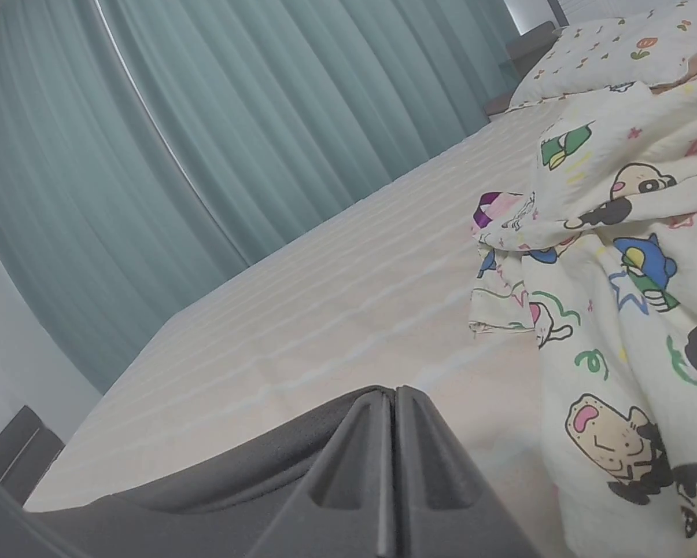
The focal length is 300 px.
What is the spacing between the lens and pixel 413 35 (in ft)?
3.436

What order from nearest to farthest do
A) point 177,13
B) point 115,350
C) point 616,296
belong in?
point 616,296 < point 177,13 < point 115,350

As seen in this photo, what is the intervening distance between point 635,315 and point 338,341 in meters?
0.280

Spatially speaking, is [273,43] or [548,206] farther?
[273,43]

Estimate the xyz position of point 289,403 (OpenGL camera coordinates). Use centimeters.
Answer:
(-5.8, -12.2, -28.7)

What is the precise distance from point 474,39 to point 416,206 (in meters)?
1.157

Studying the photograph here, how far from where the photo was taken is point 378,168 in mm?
1287

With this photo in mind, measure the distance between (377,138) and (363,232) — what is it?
800 millimetres

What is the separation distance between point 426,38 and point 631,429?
4.929 ft

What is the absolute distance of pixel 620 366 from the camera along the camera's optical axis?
0.093m

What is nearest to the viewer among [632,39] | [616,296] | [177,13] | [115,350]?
[616,296]

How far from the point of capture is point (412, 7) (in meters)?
0.988

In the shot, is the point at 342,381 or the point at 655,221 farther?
the point at 342,381

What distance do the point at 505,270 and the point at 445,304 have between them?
0.069 m

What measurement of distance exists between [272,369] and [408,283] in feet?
0.638

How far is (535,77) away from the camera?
0.699m

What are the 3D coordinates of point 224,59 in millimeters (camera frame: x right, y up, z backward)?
(-574, 932, -1069)

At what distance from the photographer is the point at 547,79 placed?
2.083 feet

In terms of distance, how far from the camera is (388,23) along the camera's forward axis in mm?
1020

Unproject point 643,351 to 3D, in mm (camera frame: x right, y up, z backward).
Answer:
(106, -31, -79)

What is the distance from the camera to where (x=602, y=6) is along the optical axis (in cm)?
55.1

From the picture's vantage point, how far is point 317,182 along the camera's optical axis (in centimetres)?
130.8
